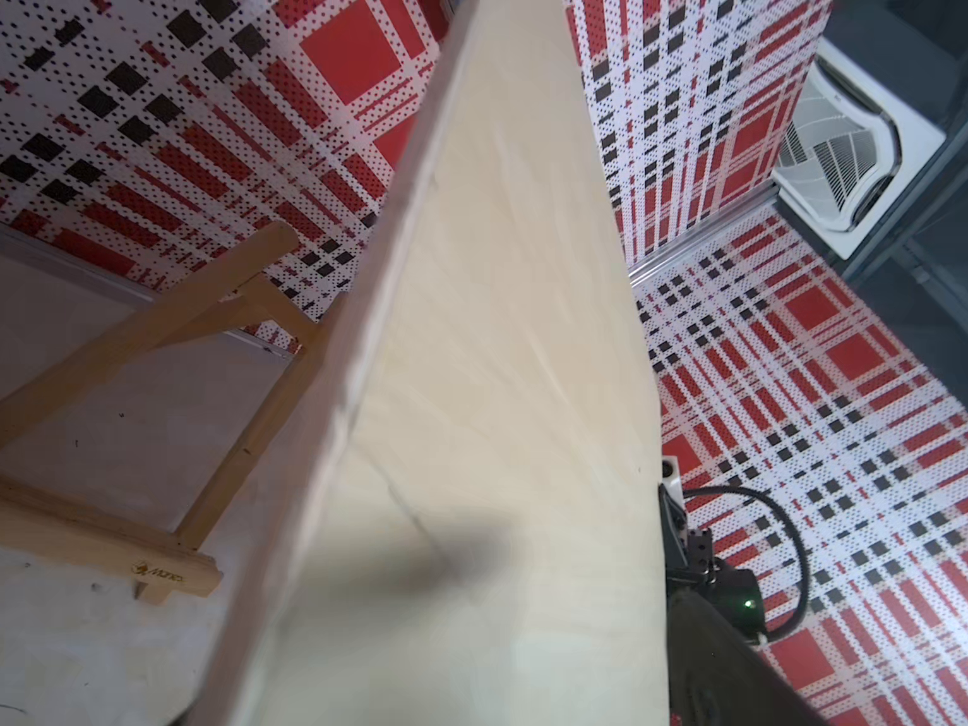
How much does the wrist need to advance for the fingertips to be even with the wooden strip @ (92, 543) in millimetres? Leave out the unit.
132
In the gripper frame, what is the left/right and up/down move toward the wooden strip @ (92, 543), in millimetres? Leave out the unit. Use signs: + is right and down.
-255, 122
